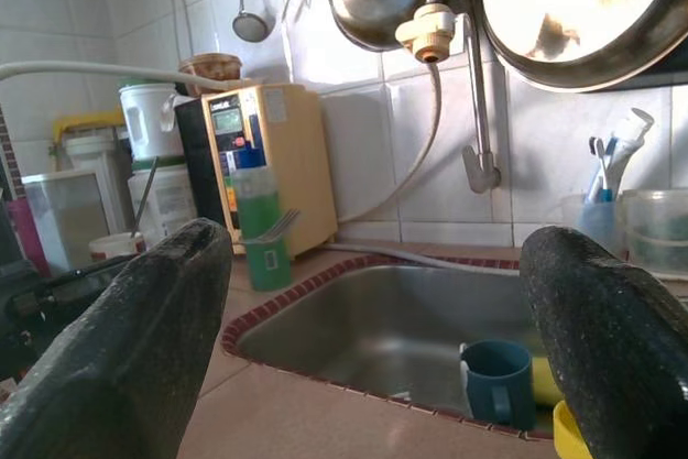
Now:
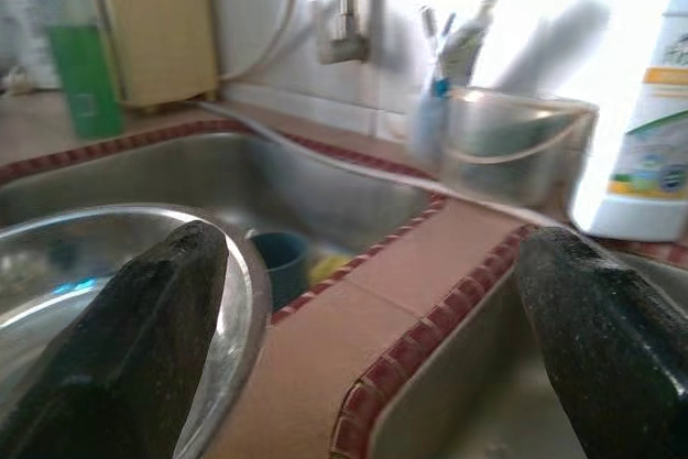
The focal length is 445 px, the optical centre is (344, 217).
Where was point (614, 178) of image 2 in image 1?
out of view
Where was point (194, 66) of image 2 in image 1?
[324, 214]
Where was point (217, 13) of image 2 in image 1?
[333, 168]
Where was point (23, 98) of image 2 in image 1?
hidden
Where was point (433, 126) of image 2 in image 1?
[600, 226]
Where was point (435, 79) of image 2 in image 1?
[600, 189]
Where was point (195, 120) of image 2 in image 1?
[343, 259]
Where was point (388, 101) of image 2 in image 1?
[524, 215]
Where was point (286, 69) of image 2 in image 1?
[412, 204]
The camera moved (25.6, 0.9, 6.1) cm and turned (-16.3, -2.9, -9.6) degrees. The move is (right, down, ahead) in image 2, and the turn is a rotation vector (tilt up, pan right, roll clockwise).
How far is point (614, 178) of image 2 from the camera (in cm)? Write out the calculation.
In image 1: out of view, so can't triangulate
Estimated depth ≈ 32.7 cm
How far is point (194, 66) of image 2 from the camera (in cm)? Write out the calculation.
In image 1: (324, 214)
Lens distortion: small
Corrected for the turn = (324, 214) rotated by (16.3, 2.9, 9.6) degrees = (358, 83)
Disparity in x = 358 − 194 = 164 px
Pixels from centre = 358 − 344 = 14 px
Depth = (focal length × move right − pixels from centre × move ahead) / disparity = (445 × 25.6 − 14 × 6.1) / 164 = (11392 − 85.4) / 164 = 11306.6 / 164 = 68.9 cm
